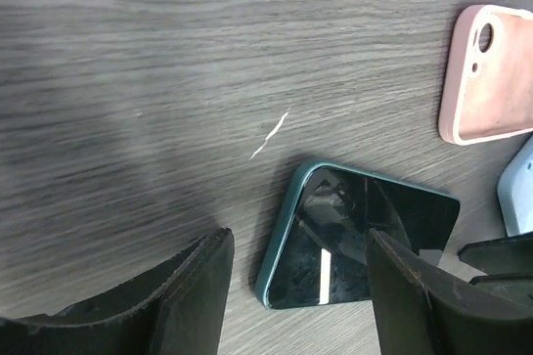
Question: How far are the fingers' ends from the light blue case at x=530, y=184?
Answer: 27.1 centimeters

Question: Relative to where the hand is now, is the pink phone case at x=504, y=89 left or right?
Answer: Right

